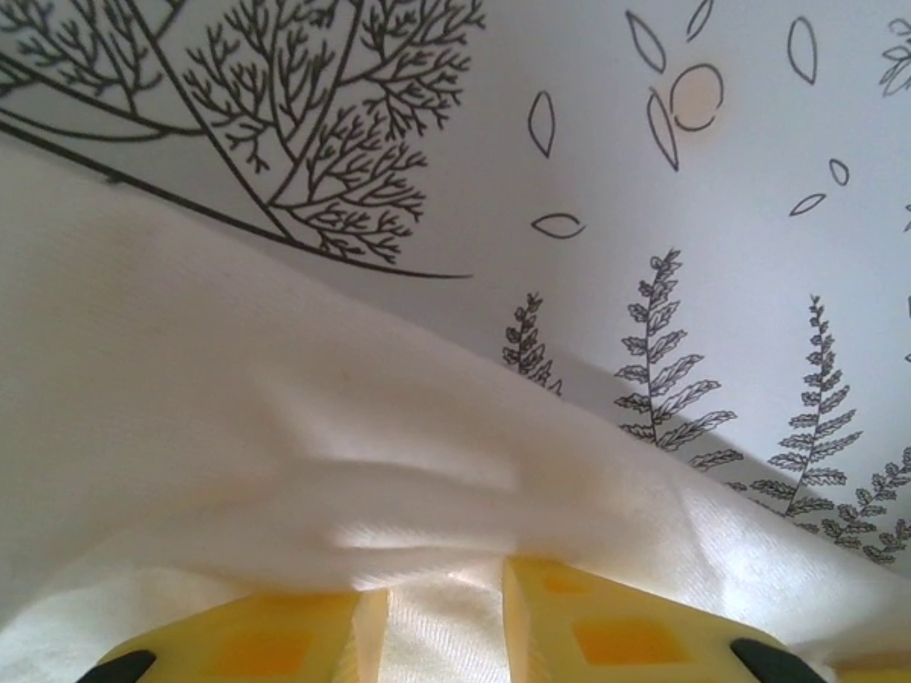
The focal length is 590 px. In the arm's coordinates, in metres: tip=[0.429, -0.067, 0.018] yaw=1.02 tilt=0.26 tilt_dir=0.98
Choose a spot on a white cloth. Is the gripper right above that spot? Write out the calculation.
White cloth: at (184, 428)
Going straight down, the gripper lands at: (441, 581)
Error right in the picture ≈ -0.032 m
Error up in the picture ≈ 0.035 m
Picture right, in the arm's axes = (cos(yaw), sin(yaw)) = (cos(1.02), sin(1.02)) = (0.523, 0.852)
Picture up, in the arm's axes = (-sin(yaw), cos(yaw)) = (-0.852, 0.523)
Move = error right × picture right + error up × picture up = -0.032 × (0.523, 0.852) + 0.035 × (-0.852, 0.523) = (-0.047, -0.009) m
Goal = tip + move = (0.429, -0.067) + (-0.047, -0.009) = (0.382, -0.076) m
Distance to move = √((-0.047)² + (-0.009)²) = 0.048 m
Lined up (within 0.02 m)? 0.048 ≥ 0.02, so no
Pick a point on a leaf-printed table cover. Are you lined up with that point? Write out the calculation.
Leaf-printed table cover: at (643, 201)
Going straight down, the gripper lands at: (441, 581)
Error right in the picture ≈ 0.027 m
Error up in the picture ≈ 0.057 m
Picture right, in the arm's axes = (cos(yaw), sin(yaw)) = (cos(1.02), sin(1.02)) = (0.523, 0.852)
Picture up, in the arm's axes = (-sin(yaw), cos(yaw)) = (-0.852, 0.523)
Move = error right × picture right + error up × picture up = 0.027 × (0.523, 0.852) + 0.057 × (-0.852, 0.523) = (-0.034, 0.053) m
Goal = tip + move = (0.429, -0.067) + (-0.034, 0.053) = (0.395, -0.014) m
Distance to move = √((-0.034)² + 0.053²) = 0.063 m
Lined up (within 0.02 m)? 0.063 ≥ 0.02, so no
